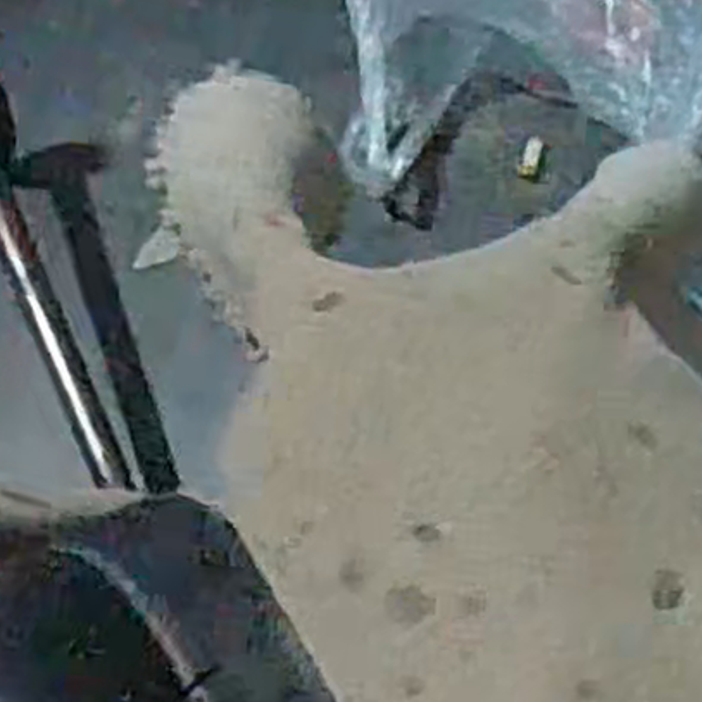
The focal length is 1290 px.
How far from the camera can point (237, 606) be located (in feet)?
0.94

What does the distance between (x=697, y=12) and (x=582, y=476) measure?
54.8 cm

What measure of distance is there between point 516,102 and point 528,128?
1.7 centimetres

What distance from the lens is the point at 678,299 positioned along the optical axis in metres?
0.73

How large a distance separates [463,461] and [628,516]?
0.04 m

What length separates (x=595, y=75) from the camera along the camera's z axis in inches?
29.67

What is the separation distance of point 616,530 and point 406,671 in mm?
53

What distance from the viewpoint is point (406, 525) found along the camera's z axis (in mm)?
265

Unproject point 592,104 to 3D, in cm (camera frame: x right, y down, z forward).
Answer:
(14.2, -14.4, 75.3)

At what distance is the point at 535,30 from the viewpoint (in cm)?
76.1

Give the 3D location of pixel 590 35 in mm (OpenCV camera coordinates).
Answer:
(141, -184, 756)

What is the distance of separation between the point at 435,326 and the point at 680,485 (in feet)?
0.21

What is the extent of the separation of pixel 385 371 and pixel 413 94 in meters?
0.52

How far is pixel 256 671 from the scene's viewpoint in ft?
0.91

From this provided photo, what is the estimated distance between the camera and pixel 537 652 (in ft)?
0.81

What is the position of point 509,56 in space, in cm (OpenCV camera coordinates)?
(9.4, -17.3, 76.3)

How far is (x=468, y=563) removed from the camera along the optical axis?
0.26 m

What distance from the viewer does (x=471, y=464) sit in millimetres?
259
